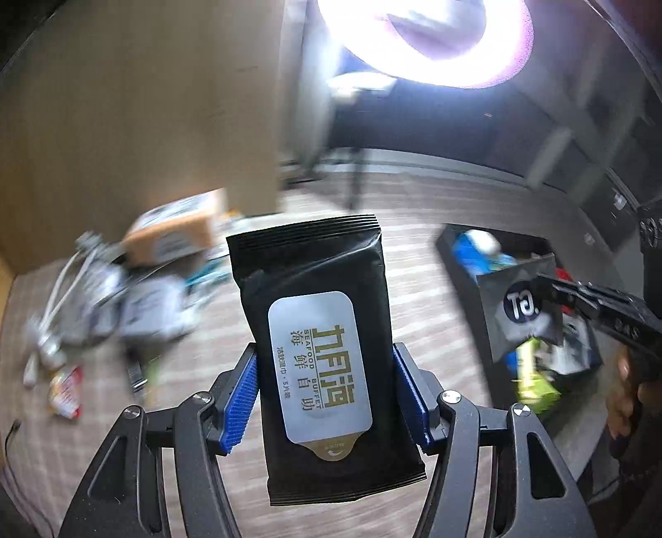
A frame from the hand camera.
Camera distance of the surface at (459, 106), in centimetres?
Depth: 43.3 centimetres.
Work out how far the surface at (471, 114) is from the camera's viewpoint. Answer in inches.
I'd say 18.0 inches.
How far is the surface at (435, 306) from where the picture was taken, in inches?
Looks like 12.3 inches.
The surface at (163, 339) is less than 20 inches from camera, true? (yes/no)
yes
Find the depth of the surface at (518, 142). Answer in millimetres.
Close to 551 millimetres.
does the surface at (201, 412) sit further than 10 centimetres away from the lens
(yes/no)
no
